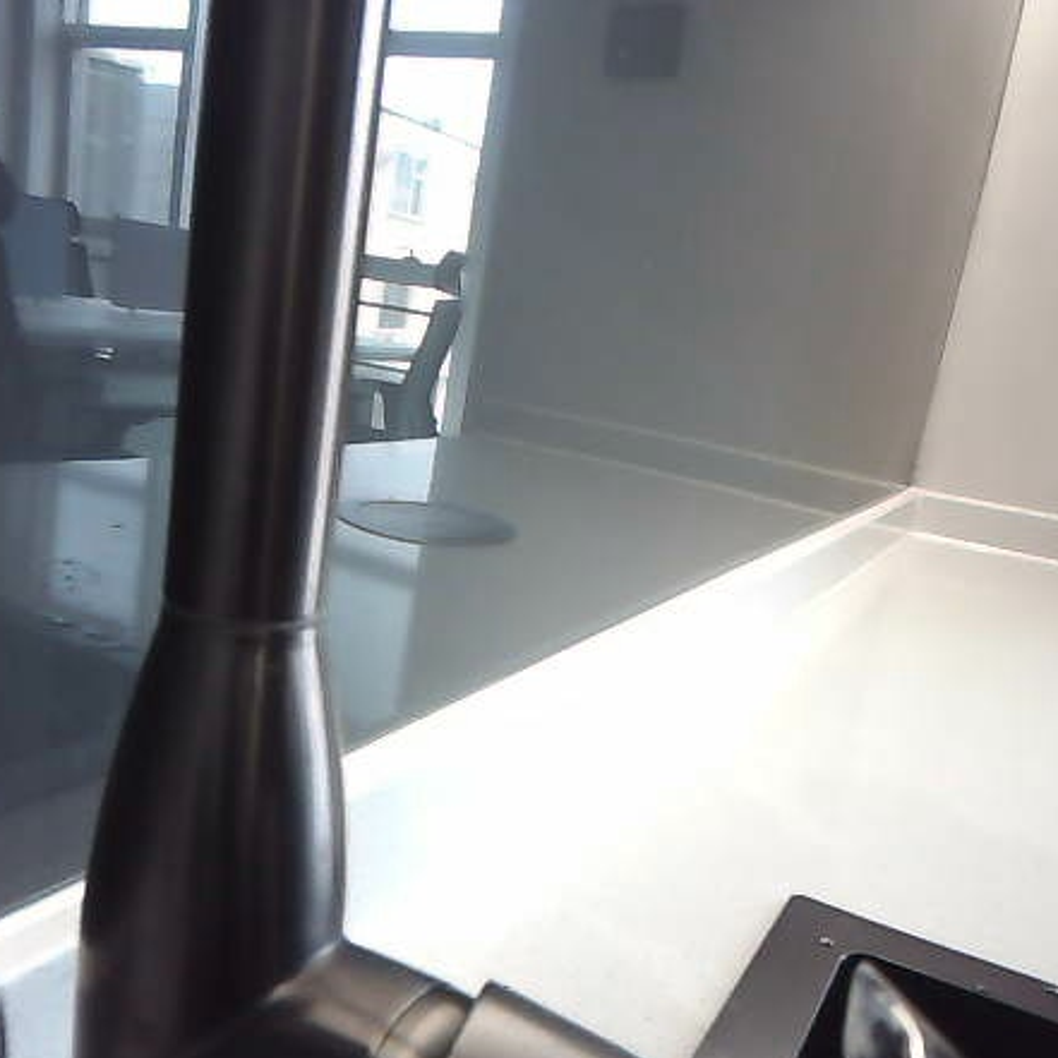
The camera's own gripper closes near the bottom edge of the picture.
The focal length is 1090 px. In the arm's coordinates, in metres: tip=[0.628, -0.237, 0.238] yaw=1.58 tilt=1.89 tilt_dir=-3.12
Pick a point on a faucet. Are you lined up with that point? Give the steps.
Faucet: at (241, 1025)
Where the gripper would land, going straight down: below the image
Gap right in the image ≈ -0.030 m
Gap up in the image ≈ 0.058 m
Image right, in the arm's axes = (cos(yaw), sin(yaw)) = (cos(1.58), sin(1.58)) = (-0.009, 1.000)
Image up, in the arm's axes = (-sin(yaw), cos(yaw)) = (-1.000, -0.009)
Move = gap right * image right + gap up * image up = -0.030 * (-0.009, 1.000) + 0.058 * (-1.000, -0.009) = (-0.058, -0.031) m
New position = tip + move = (0.628, -0.237) + (-0.058, -0.031) = (0.570, -0.268) m
Distance to move = sqrt((-0.058)^2 + (-0.031)^2) = 0.066 m
Lined up (within 0.02 m)? 0.066 >= 0.02, so no
